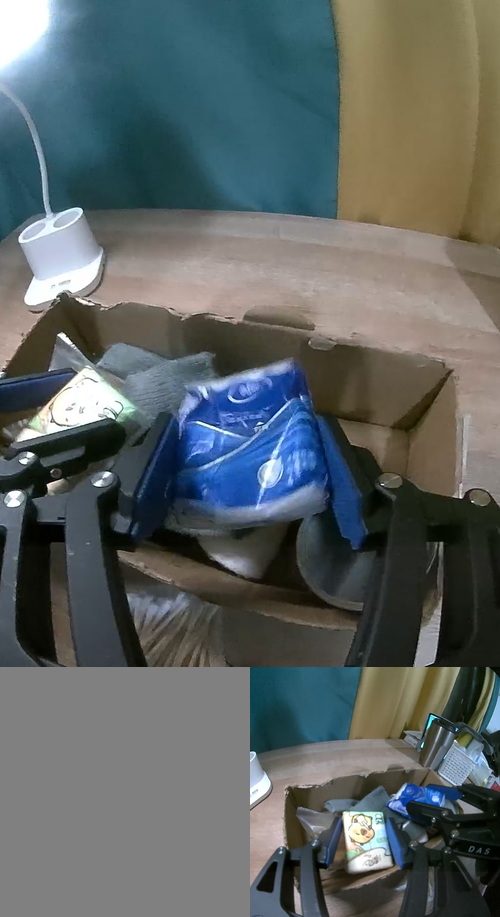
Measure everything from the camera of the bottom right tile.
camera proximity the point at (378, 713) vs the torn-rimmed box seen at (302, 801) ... The torn-rimmed box seen at (302, 801)
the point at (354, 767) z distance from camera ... 286 mm
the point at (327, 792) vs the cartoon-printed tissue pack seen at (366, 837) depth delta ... 42 mm
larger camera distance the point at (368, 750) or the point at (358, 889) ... The point at (368, 750)
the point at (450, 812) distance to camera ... 93 mm
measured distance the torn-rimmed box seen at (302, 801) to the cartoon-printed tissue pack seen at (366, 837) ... 100 mm
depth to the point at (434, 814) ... 106 mm
